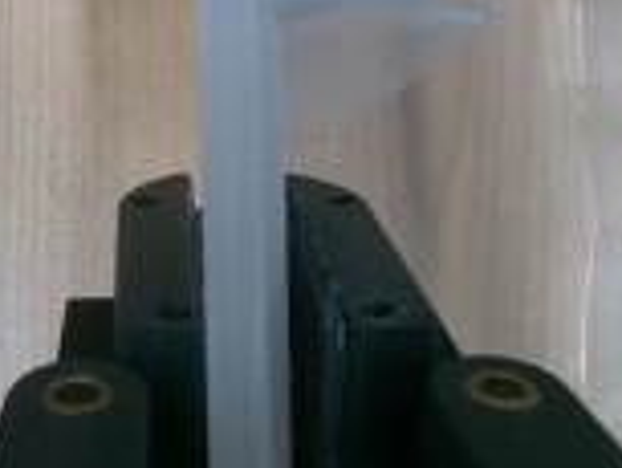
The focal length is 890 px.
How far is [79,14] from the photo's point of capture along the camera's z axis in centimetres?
15.8

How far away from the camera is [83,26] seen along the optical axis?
159 mm

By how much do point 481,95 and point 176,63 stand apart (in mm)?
56

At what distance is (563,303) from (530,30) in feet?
0.162

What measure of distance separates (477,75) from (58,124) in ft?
0.253

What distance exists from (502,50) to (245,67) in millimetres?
110

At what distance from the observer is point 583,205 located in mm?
168

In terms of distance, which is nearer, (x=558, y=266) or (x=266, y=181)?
(x=266, y=181)

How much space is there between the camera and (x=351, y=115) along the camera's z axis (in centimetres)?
16.4

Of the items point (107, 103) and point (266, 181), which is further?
point (107, 103)

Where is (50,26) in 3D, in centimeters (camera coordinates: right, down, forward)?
(-4.9, -3.9, 15.8)

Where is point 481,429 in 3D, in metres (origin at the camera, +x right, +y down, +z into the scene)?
(0.012, 0.015, 0.070)

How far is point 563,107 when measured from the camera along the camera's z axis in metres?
0.167

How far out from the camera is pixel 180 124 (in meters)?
0.161

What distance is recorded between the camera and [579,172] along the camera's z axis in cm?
16.8

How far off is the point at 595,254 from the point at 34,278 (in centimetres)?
10.2

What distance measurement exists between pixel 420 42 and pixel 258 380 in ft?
0.349

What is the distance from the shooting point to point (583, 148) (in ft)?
0.551

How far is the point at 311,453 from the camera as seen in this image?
8.2 cm

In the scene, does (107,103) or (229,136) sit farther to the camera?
(107,103)

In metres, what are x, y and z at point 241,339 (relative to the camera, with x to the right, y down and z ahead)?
(-0.006, 0.008, 0.071)
